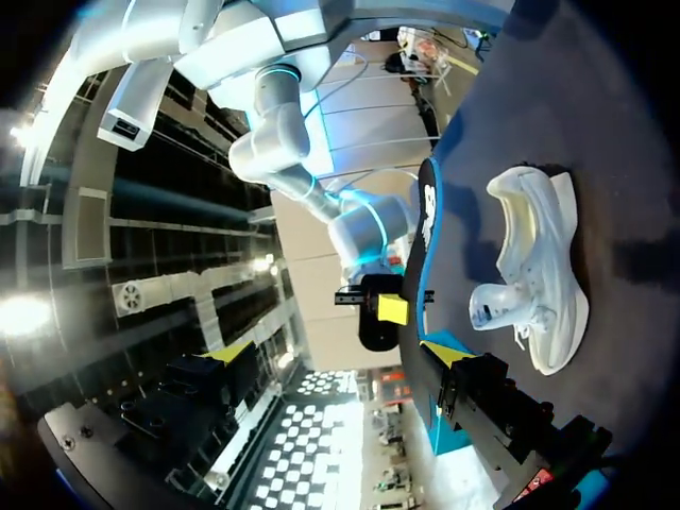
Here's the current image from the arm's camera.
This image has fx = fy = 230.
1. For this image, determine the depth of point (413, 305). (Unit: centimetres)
16.8 cm
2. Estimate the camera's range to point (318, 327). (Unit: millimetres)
2666 mm
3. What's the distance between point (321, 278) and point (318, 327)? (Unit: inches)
25.1 in
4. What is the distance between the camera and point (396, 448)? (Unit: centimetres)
518.7 cm
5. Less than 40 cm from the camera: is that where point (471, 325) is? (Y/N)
N
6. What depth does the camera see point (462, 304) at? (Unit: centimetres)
61.1 cm
